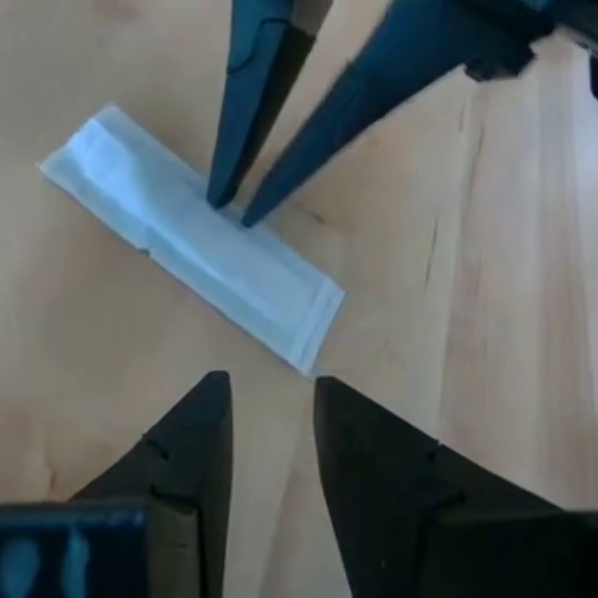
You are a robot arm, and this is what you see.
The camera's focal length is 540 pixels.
Q1. wondering how long the square white packet @ (120,173) is
Answer in cm.
A1. Around 9.0 centimetres.

Q2. Depth estimate for the square white packet @ (120,173), please. Answer in cm.
A2. Around 14.6 centimetres.

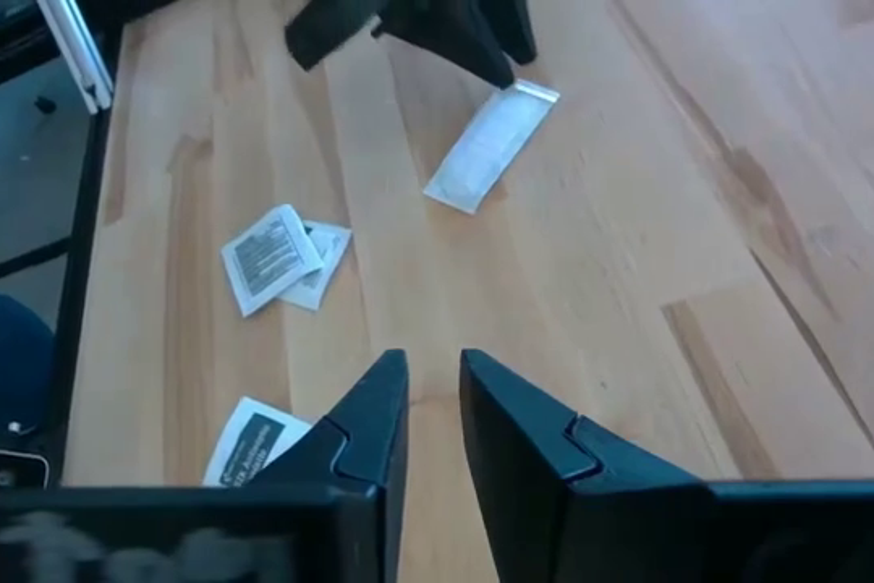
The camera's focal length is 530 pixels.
Q3. Depth estimate for the white printed packet @ (269,256), please. Answer in cm.
A3. Around 30.4 centimetres.

